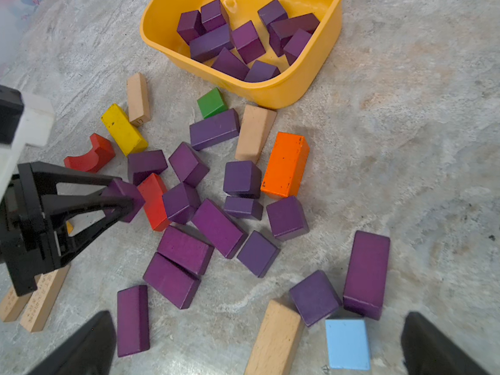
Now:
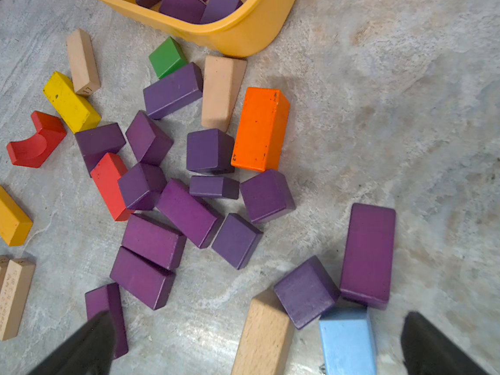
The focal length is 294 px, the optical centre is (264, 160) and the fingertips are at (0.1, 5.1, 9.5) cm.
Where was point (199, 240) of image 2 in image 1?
[226, 251]
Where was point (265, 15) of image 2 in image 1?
[297, 80]
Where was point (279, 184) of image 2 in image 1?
[298, 209]
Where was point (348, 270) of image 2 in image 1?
[350, 283]
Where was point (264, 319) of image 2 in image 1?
[279, 317]
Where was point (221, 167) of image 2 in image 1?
[251, 191]
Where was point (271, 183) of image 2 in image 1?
[292, 207]
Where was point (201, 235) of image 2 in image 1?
[229, 246]
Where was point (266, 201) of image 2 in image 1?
[288, 220]
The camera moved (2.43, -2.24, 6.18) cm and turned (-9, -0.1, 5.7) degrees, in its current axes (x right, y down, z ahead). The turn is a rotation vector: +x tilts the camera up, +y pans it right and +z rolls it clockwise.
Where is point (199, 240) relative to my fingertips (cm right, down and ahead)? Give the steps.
Same point in image 1: (226, 251)
Lens distortion: small
With the camera's turn undone = (226, 251) rotated by (9, 0.1, -5.7) degrees = (235, 206)
Disparity in x = 235 - 199 = 36 px
Pixels from centre = 235 - 264 = -29 px
Depth = (focal length × move right - pixels from centre × move ahead) / disparity = (294 × 2.43 - (-29) × 6.18) / 36 = (714.42 - (-179.22)) / 36 = 893.64 / 36 = 24.8 cm
Right of the camera ≈ -5.5 cm
Down from the camera ≈ 6.3 cm
Offset = (right, down, depth) - fingertips = (-5.5, 6.3, 24.8) - (0.1, 5.1, 9.5) = (-5.6, 1.2, 15.3) cm
Between the fingers? no
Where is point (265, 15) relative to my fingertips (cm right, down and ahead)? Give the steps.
Same point in image 1: (297, 80)
Lens distortion: small
With the camera's turn undone = (297, 80) rotated by (9, 0.1, -5.7) degrees = (289, 25)
Disparity in x = 289 - 265 = 24 px
Pixels from centre = 289 - 264 = 25 px
Depth = (focal length × move right - pixels from centre × move ahead) / disparity = (294 × 2.43 - 25 × 6.18) / 24 = (714.42 - 154.5) / 24 = 559.92 / 24 = 23.3 cm
Right of the camera ≈ 0.1 cm
Down from the camera ≈ -10.7 cm
Offset = (right, down, depth) - fingertips = (0.1, -10.7, 23.3) - (0.1, 5.1, 9.5) = (0.0, -15.8, 13.8) cm
Between the fingers? no
